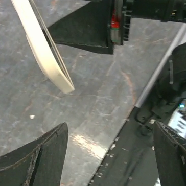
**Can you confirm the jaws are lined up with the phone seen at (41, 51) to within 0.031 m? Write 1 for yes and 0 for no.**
0

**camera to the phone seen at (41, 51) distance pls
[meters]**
0.151 m

